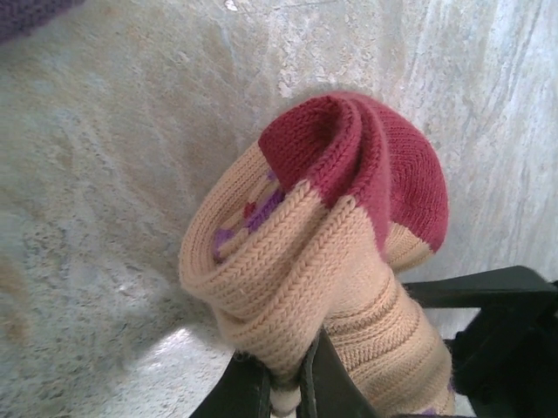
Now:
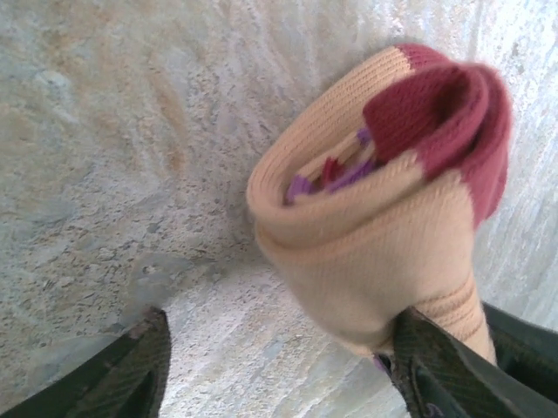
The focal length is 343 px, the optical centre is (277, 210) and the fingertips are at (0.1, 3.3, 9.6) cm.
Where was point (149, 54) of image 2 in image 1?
out of view
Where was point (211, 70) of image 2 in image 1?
[54, 225]
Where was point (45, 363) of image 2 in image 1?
out of view
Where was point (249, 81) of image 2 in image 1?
[107, 225]
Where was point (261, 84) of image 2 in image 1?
[122, 225]
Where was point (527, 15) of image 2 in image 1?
[433, 96]
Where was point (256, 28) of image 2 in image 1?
[109, 171]
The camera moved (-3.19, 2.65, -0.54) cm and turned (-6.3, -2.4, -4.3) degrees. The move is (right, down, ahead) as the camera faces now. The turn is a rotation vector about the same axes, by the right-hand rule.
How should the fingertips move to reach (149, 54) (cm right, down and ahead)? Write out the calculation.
Same point in image 1: out of view, so can't triangulate
Estimated depth: about 7.8 cm
Right of the camera = (x - centre x) * depth / focal length = (149 - 277) * 7.8 / 343 = -2.9 cm
Down from the camera = (y - centre y) * depth / focal length = (54 - 210) * 7.8 / 343 = -3.5 cm
From the fingertips = (right, down, depth) - fingertips = (-2.9, -3.5, 7.8) - (0.1, 3.3, 9.6) = (-3.0, -6.8, -1.8) cm
If I closed now, would that point be between the fingertips? no
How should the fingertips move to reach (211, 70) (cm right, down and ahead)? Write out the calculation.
Same point in image 1: (54, 225)
Lens distortion: small
With the camera's turn undone = (54, 225) rotated by (6.3, 2.4, 4.3) degrees = (74, 171)
Shift in x = 74 - 211 = -137 px
Pixels from centre = 74 - 277 = -203 px
Depth = (focal length * move right - pixels from centre * move ahead) / shift = (343 * (-3.19) - (-203) * (-0.54)) / (-137) = (-1094.17 - 109.62) / (-137) = -1203.79 / (-137) = 8.8 cm
Right of the camera = (x - centre x) * depth / focal length = (211 - 277) * 8.8 / 343 = -1.7 cm
Down from the camera = (y - centre y) * depth / focal length = (70 - 210) * 8.8 / 343 = -3.6 cm
From the fingertips = (right, down, depth) - fingertips = (-1.7, -3.6, 8.8) - (0.1, 3.3, 9.6) = (-1.8, -6.9, -0.8) cm
If I closed now, would that point be between the fingertips? no
